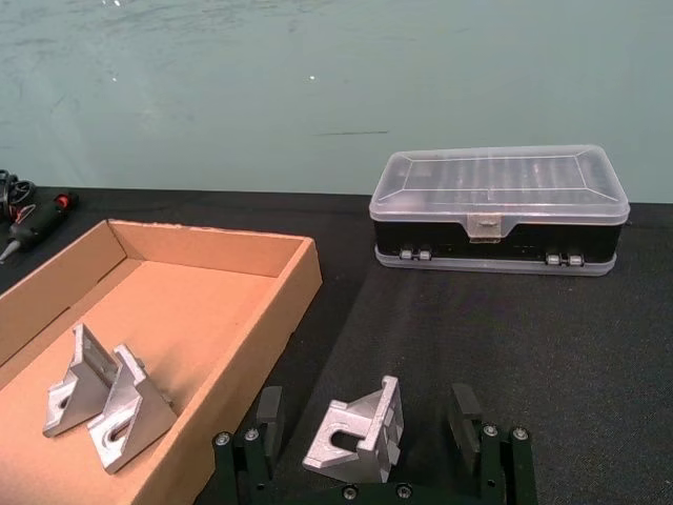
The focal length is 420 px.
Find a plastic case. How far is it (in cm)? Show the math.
Pixel: (494, 206)
Endpoints: (369, 210), (629, 210)
Apparent size = 629 − 369 = 260 px
Physical size ≈ 15.4 cm
Depth = focal length × physical size ÷ apparent size = 420 × 15.4 ÷ 260 = 24.9 cm
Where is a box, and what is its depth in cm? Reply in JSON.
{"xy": [300, 277], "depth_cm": 26.9}
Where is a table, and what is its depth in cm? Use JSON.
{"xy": [588, 347], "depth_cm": 22.5}
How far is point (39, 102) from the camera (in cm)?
88.3
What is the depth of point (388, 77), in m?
0.592
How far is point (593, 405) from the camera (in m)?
0.199
